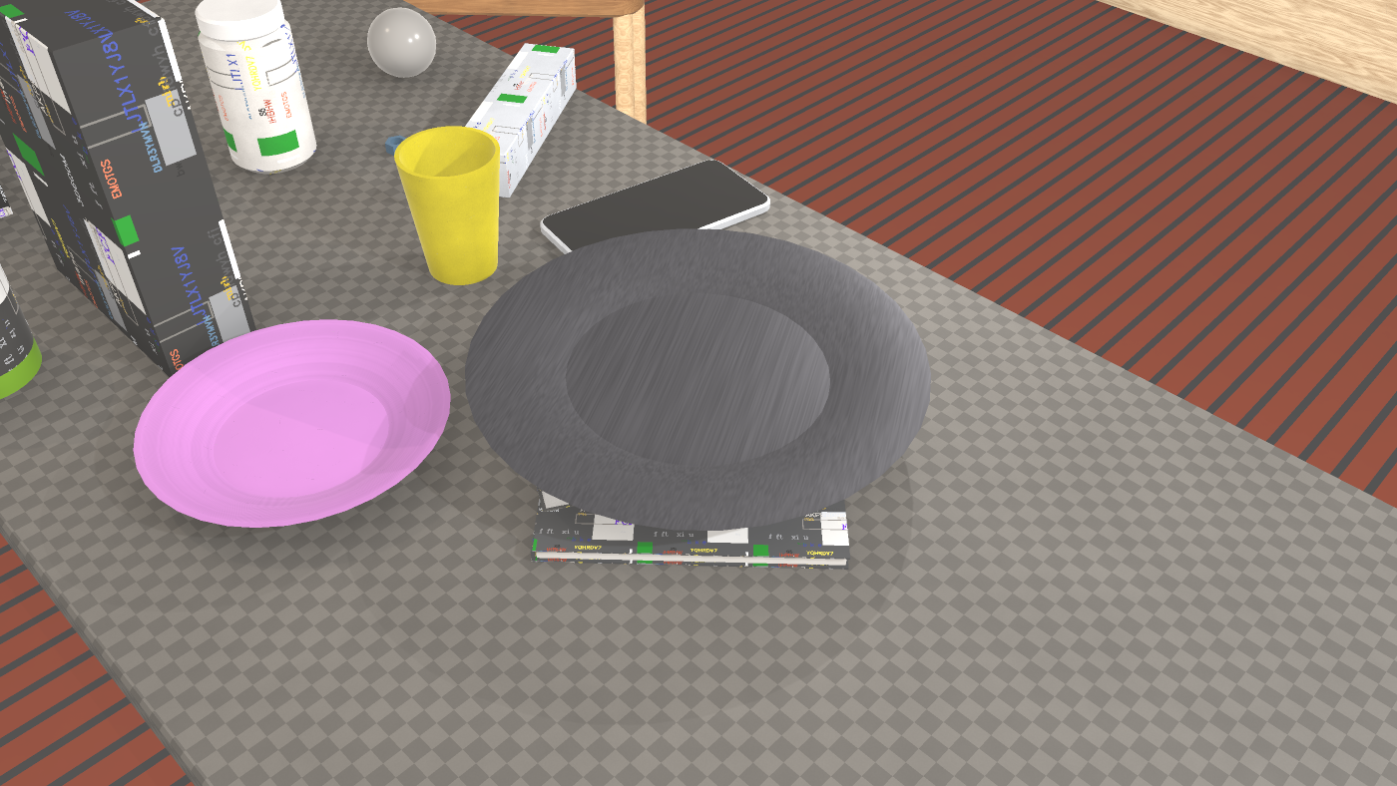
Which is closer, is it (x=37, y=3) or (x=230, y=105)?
(x=37, y=3)

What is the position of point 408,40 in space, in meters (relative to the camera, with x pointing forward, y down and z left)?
(0.988, -0.296, 0.244)

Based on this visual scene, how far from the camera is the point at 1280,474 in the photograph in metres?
0.68

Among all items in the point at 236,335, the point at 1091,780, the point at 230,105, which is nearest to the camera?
the point at 1091,780

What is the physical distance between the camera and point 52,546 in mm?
623

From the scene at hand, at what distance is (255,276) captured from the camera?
2.642 ft

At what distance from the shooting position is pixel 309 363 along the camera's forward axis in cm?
72.4

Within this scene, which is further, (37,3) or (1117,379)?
(1117,379)

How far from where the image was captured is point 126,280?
2.255 feet

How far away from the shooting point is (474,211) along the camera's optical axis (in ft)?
2.50

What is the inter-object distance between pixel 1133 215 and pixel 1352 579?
5.181ft

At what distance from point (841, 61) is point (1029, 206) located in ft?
2.08

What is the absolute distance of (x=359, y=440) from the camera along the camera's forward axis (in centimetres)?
68.1

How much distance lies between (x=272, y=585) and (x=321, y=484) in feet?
0.23

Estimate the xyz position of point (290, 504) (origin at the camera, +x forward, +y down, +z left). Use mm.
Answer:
(636, 60, 221)

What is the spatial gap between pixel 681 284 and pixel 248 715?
0.36 metres

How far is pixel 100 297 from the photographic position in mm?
755
